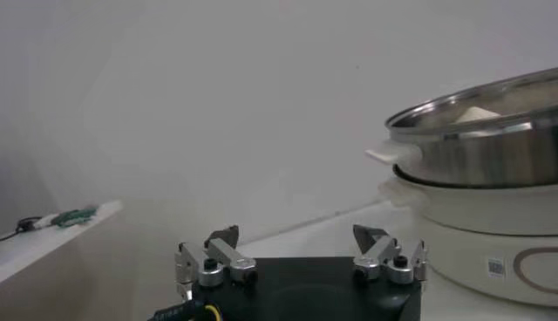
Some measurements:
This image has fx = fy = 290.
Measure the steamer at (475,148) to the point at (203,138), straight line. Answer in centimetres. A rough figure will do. 54 centimetres
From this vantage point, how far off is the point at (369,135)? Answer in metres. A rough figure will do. 0.68 metres
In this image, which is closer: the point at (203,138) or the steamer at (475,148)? the steamer at (475,148)
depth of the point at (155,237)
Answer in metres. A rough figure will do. 0.71 metres
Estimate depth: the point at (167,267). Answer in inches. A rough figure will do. 29 inches
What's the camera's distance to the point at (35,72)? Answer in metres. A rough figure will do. 0.62 metres
